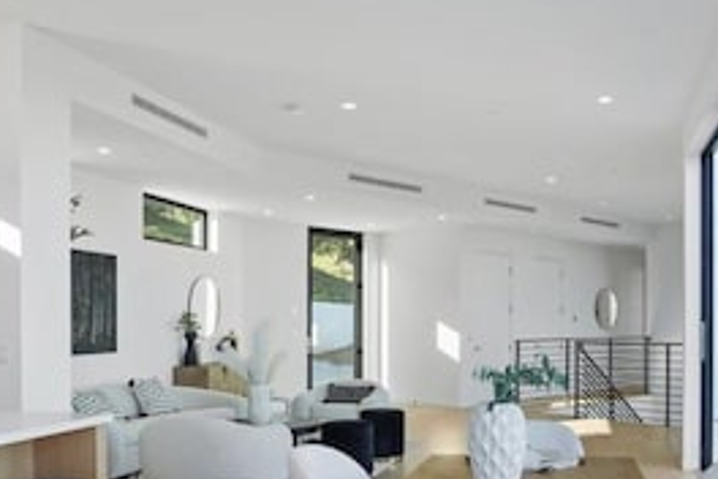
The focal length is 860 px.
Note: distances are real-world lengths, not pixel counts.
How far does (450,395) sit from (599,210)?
354 cm

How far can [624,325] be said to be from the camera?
15027mm

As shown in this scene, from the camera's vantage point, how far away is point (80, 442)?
3913 mm

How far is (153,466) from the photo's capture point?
605cm

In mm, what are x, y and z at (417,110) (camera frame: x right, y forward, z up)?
(496, 6956, 990)

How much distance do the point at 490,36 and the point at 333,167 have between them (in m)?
4.21

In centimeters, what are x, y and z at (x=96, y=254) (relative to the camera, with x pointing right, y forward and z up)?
(-234, 863, -19)

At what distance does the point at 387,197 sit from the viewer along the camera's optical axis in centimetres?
997

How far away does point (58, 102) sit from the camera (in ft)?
18.6

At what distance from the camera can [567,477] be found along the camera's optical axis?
9.34ft

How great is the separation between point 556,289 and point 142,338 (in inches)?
277

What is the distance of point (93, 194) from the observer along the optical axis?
860cm

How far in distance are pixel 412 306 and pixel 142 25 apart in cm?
795

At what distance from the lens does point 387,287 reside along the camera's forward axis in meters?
13.0

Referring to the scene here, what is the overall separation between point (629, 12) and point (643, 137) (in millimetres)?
3211

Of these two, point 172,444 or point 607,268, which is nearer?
point 172,444

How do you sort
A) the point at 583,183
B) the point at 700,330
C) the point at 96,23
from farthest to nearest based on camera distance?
1. the point at 583,183
2. the point at 700,330
3. the point at 96,23

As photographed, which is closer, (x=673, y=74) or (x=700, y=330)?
(x=673, y=74)

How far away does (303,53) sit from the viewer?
5.65 metres

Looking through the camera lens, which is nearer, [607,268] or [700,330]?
[700,330]

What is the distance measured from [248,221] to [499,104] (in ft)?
18.4

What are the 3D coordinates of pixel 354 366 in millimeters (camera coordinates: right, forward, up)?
(-17, 12774, -1882)

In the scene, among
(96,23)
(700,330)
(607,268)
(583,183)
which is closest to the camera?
(96,23)
